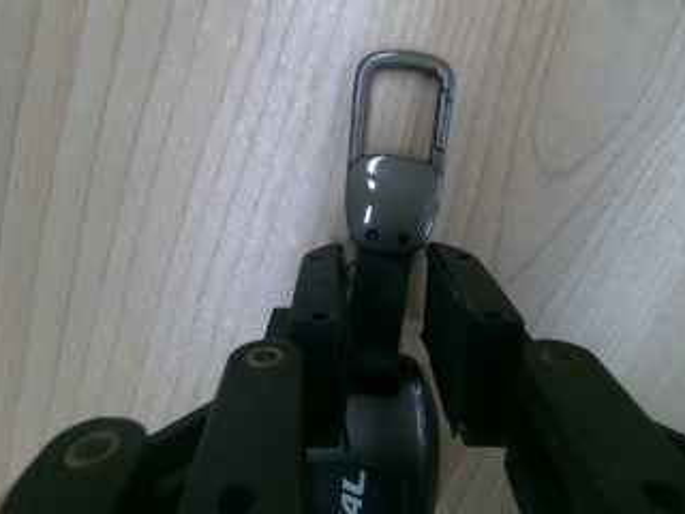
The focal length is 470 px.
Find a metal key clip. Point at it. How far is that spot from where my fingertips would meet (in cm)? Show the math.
Where the fingertips would meet: at (378, 288), depth: about 11.4 cm
Metal key clip: at (392, 191), depth: about 8.6 cm
Forward = object depth - fingertip depth = 8.6 - 11.4 = -2.8 cm
Right of the fingertips: about 0.0 cm
Down from the fingertips: about -2.0 cm
Straight-line distance = sqrt(forward^2 + right^2 + down^2) = sqrt((-2.8)^2 + 0.0^2 + (-2.0)^2) = 3.4 cm
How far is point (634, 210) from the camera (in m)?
0.10
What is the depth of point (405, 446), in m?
0.09
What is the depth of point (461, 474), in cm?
12.5
